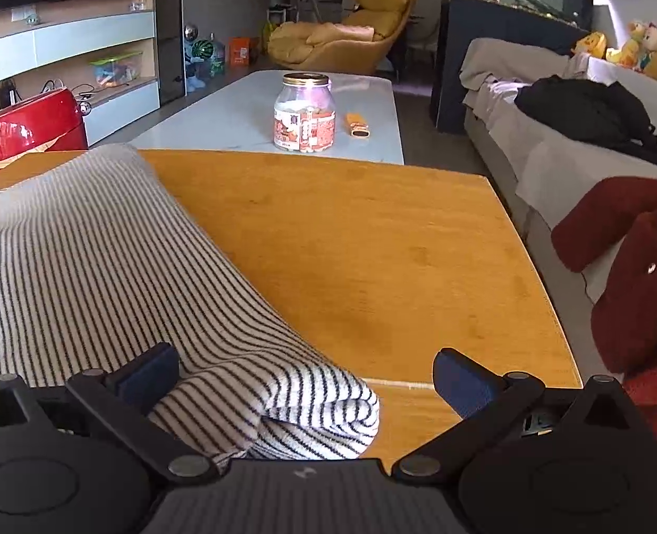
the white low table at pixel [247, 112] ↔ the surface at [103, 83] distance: 184.9 centimeters
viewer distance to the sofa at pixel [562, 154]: 89.5 centimeters
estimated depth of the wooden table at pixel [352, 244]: 26.7 centimeters
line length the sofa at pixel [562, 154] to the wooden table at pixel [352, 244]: 92.9 centimeters
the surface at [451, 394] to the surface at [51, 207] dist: 24.7 centimeters
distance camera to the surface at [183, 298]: 15.8 centimeters
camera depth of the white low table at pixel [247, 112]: 96.5 centimeters
